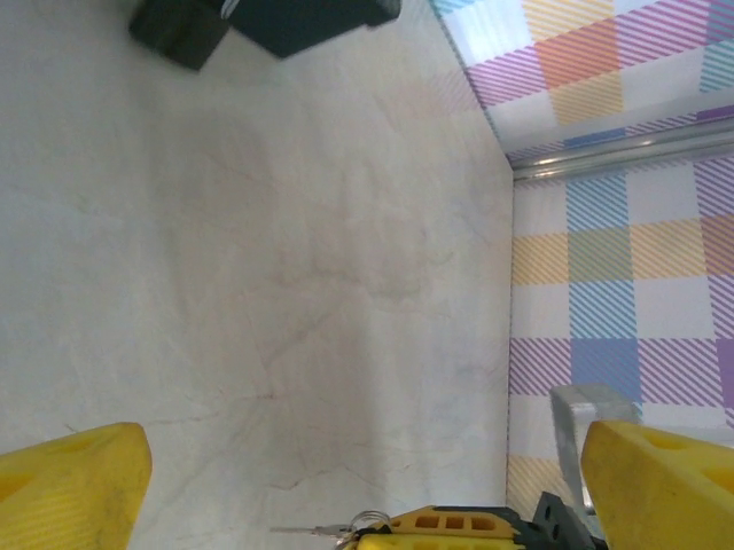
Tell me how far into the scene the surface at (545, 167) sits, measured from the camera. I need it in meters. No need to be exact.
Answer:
0.76 meters.
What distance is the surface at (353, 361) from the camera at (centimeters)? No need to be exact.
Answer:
31 centimeters.
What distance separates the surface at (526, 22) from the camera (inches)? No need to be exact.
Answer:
20 inches.
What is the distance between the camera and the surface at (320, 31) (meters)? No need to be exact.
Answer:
0.23 meters.
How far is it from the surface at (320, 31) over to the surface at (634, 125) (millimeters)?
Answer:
619 millimeters.
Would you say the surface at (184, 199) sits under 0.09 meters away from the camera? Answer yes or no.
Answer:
No.
